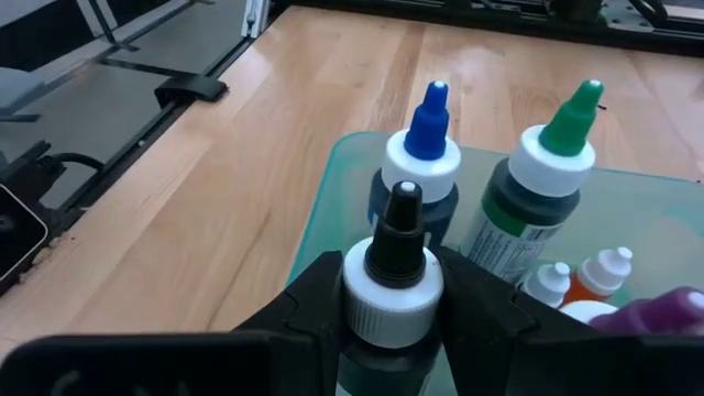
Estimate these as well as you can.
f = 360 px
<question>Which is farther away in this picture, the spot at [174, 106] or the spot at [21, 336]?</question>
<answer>spot at [174, 106]</answer>
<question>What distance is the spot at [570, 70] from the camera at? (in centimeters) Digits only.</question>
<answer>37.0</answer>
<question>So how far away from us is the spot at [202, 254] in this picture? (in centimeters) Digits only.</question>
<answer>20.2</answer>
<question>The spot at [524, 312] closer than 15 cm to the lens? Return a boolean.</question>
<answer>True</answer>
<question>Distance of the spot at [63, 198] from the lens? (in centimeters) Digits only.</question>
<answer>22.1</answer>
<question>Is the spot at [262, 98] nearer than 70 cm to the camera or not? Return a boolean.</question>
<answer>True</answer>
